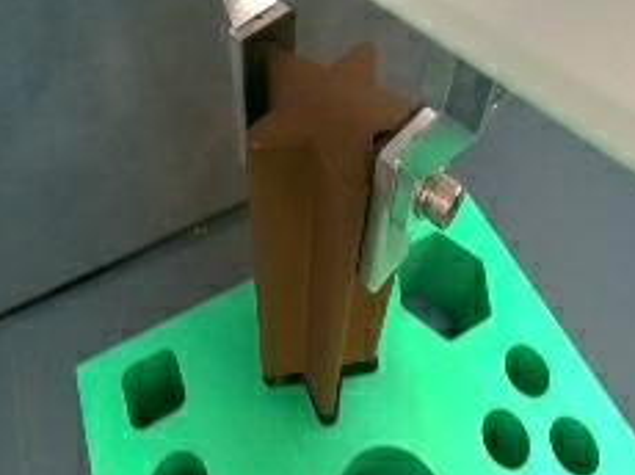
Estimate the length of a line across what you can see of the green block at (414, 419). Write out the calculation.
Real size ~ 25.0 cm
Endpoints: (84, 419), (622, 419)
Size in pixels = 622 - 84 = 538 px
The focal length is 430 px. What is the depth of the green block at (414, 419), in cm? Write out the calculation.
Distance from the camera = focal length * real size / size in pixels = 430 * 25.0 / 538 = 20.0 cm
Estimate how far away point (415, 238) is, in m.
0.247
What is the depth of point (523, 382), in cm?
22.9
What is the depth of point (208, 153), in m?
0.299
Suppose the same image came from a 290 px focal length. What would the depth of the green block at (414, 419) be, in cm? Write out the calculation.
Distance from the camera = focal length * real size / size in pixels = 290 * 25.0 / 538 = 13.5 cm
